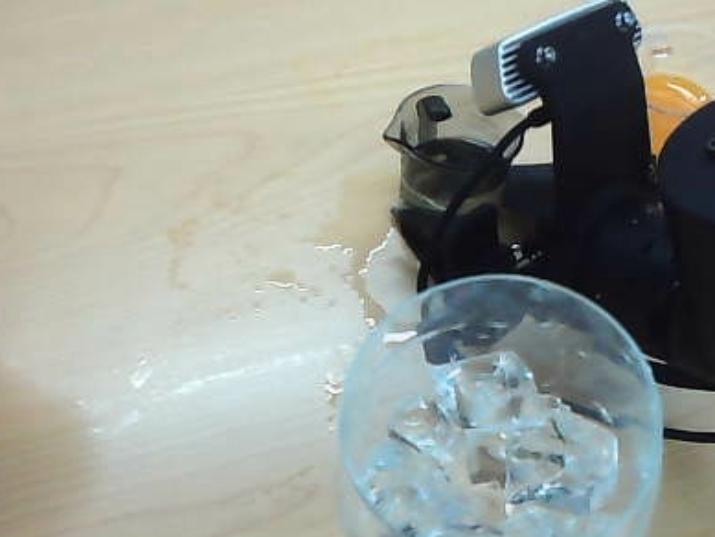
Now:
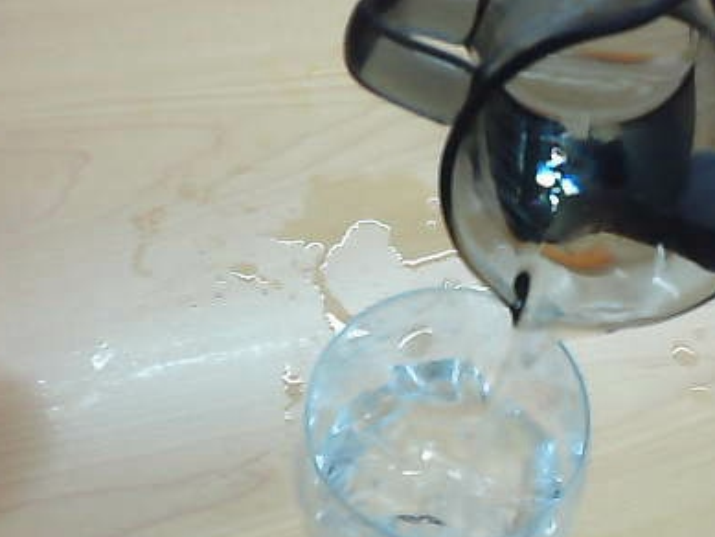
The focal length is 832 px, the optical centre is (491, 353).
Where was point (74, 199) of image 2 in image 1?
[107, 215]
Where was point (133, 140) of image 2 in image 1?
[164, 152]
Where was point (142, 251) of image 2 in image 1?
[177, 264]
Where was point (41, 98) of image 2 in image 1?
[71, 115]
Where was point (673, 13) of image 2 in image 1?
moved
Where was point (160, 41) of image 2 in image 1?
[188, 50]
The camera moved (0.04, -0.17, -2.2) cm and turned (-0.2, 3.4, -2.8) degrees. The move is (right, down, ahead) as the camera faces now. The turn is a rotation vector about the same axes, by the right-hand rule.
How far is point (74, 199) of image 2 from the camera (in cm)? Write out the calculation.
In image 1: (107, 215)
Lens distortion: small
Corrected for the turn = (107, 215) rotated by (0.2, -3.4, 2.8) degrees = (53, 187)
Disparity in x = 53 − 74 = -21 px
Pixels from centre = 53 − 491 = -438 px
Depth = (focal length × move right − pixels from centre × move ahead) ÷ disparity = (832 × 0.04 − (-438) × (-2.2)) ÷ (-21) = (33.28 − 963.6) ÷ (-21) = -930.32 ÷ (-21) = 44.3 cm
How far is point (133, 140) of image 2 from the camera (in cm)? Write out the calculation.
In image 1: (164, 152)
Lens distortion: small
Corrected for the turn = (164, 152) rotated by (0.2, -3.4, 2.8) degrees = (116, 126)
Disparity in x = 116 − 133 = -17 px
Pixels from centre = 116 − 491 = -375 px
Depth = (focal length × move right − pixels from centre × move ahead) ÷ disparity = (832 × 0.04 − (-375) × (-2.2)) ÷ (-17) = (33.28 − 825) ÷ (-17) = -791.72 ÷ (-17) = 46.6 cm
